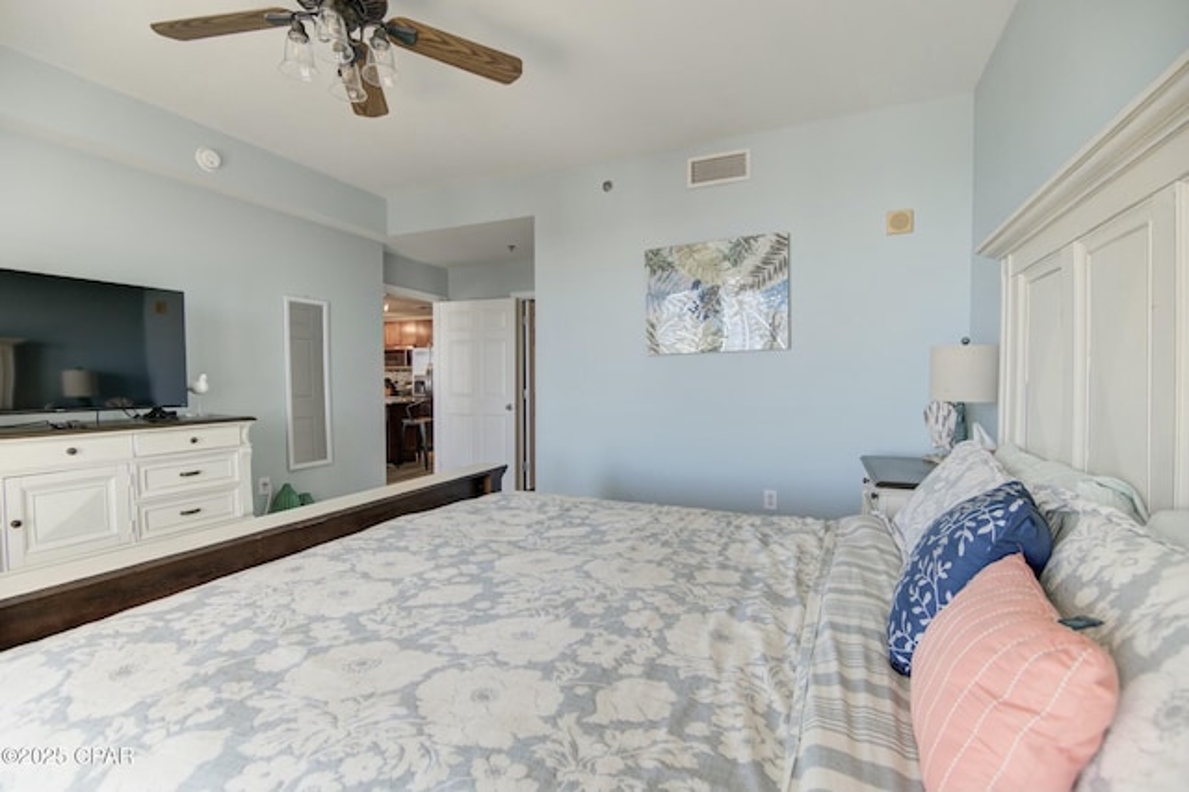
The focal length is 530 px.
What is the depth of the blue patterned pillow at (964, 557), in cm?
94.1
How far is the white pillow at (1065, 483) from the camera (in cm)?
121.5
